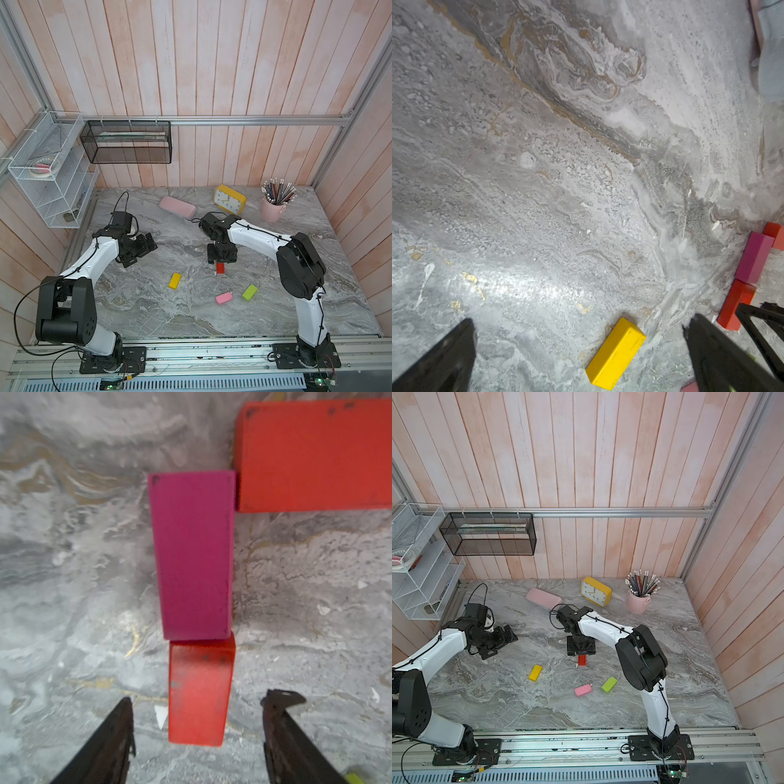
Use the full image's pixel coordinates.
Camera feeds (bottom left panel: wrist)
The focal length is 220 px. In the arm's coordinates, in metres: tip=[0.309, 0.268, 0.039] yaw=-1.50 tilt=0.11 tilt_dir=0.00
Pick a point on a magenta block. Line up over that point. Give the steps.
Magenta block: at (194, 554)
Where the gripper would land: (201, 695)
Gap right in the image ≈ -0.003 m
Gap up in the image ≈ 0.062 m
Image right, in the arm's axes = (cos(yaw), sin(yaw)) = (cos(-1.50), sin(-1.50)) = (0.071, -0.997)
Image up, in the arm's axes = (-sin(yaw), cos(yaw)) = (0.997, 0.071)
Move = gap right × image right + gap up × image up = -0.003 × (0.071, -0.997) + 0.062 × (0.997, 0.071) = (0.062, 0.007) m
New position = tip + move = (0.309, 0.268) + (0.062, 0.007) = (0.371, 0.275) m
Distance to move = √(0.062² + 0.007²) = 0.062 m
Lined up to begin with (within 0.02 m)? 0.062 ≥ 0.02, so no
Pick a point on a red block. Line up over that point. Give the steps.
Red block: at (336, 454)
Where the gripper would land: (201, 695)
Gap right in the image ≈ 0.042 m
Gap up in the image ≈ 0.092 m
Image right, in the arm's axes = (cos(yaw), sin(yaw)) = (cos(-1.50), sin(-1.50)) = (0.071, -0.997)
Image up, in the arm's axes = (-sin(yaw), cos(yaw)) = (0.997, 0.071)
Move = gap right × image right + gap up × image up = 0.042 × (0.071, -0.997) + 0.092 × (0.997, 0.071) = (0.095, -0.035) m
New position = tip + move = (0.309, 0.268) + (0.095, -0.035) = (0.404, 0.233) m
Distance to move = √(0.095² + (-0.035)²) = 0.101 m
Lined up to begin with (within 0.02 m)? 0.101 ≥ 0.02, so no
